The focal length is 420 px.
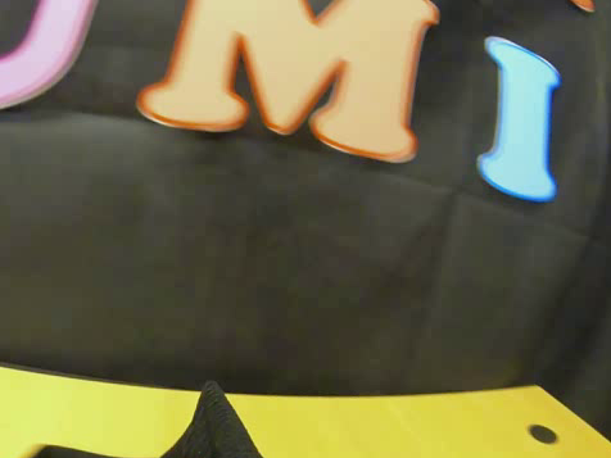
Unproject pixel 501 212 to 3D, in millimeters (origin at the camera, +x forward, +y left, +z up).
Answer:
(563, -295, 36)

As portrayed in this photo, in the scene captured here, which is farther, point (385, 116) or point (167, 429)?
point (385, 116)

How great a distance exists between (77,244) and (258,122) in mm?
258

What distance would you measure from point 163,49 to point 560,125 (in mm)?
605

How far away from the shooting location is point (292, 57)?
43.3cm

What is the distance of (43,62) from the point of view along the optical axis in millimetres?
356

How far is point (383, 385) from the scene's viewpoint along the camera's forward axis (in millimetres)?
569

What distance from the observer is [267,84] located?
0.429m

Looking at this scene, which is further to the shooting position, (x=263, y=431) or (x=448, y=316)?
(x=448, y=316)

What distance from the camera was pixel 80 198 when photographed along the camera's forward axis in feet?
1.318

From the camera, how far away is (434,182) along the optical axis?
519 mm

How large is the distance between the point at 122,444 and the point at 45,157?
0.365 m

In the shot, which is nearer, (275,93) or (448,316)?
(275,93)

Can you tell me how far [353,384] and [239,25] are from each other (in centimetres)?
55.7

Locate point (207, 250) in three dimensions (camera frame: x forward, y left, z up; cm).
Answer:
(44.5, 10.9, -2.7)

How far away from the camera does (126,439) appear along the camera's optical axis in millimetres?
325

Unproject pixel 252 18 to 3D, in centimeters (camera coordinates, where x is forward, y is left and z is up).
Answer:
(40.8, 4.8, 27.6)

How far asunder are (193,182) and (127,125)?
0.342 ft

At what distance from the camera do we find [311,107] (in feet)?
1.487

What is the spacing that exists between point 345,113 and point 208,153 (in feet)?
0.558

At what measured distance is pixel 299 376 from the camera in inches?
20.58
